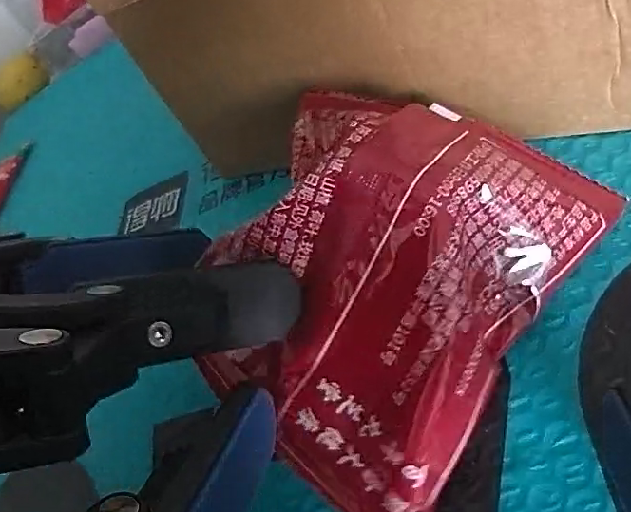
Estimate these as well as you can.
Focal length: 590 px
**Question:** Which is closer to where the photo was taken from, the surface at (414, 505) or the surface at (46, 115)?
**Answer:** Should be the surface at (414, 505).

**Question:** the camera and the surface at (455, 257) more than 200 millimetres apart?
**Answer:** no

**Question:** Does the surface at (97, 420) sit beyond the 100 millimetres mark from the camera?
**Answer:** yes

**Question:** depth of the surface at (582, 467)
**Answer:** I'd estimate 111 millimetres.

**Question:** Which is closest to the camera between the surface at (329, 486) and the surface at (564, 157)?
**Answer:** Pretty sure it's the surface at (329, 486).

**Question:** Give the 3D distance separating the surface at (414, 505) and the surface at (582, 467).
**Answer:** ~37 millimetres

